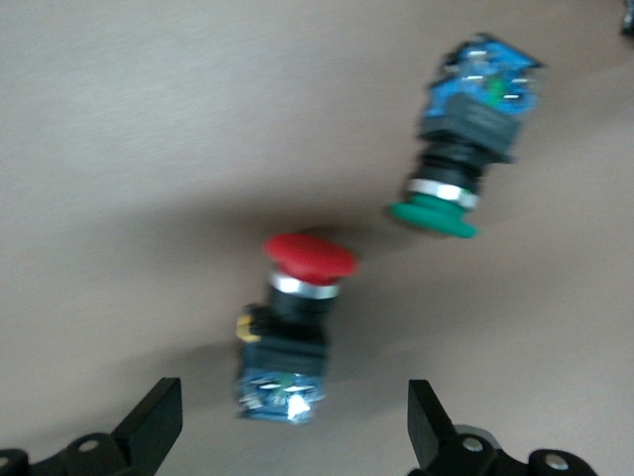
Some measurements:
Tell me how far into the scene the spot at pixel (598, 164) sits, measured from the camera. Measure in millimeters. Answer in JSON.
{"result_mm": 199}
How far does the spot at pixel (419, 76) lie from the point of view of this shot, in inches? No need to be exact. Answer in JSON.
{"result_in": 7}
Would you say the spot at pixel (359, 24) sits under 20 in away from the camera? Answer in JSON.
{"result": true}
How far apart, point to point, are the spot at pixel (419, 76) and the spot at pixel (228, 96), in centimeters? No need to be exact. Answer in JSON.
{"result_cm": 8}
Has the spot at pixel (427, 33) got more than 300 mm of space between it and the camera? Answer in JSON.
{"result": false}
